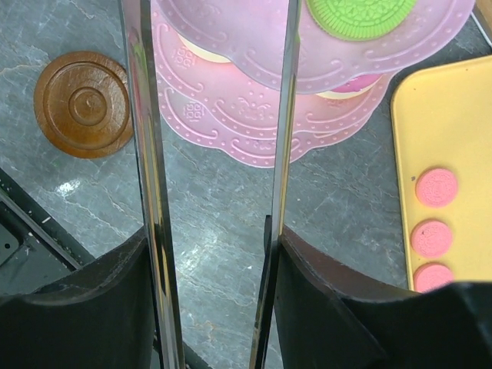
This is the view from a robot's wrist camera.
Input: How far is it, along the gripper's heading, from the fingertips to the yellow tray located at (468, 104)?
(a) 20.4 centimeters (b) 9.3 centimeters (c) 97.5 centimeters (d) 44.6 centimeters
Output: (a) 20.4 centimeters
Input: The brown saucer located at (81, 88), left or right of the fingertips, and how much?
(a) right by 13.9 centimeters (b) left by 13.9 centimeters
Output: (b) left by 13.9 centimeters
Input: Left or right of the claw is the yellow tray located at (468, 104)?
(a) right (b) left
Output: (a) right
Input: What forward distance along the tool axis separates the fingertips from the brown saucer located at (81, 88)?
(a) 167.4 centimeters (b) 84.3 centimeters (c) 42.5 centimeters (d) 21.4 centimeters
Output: (d) 21.4 centimeters
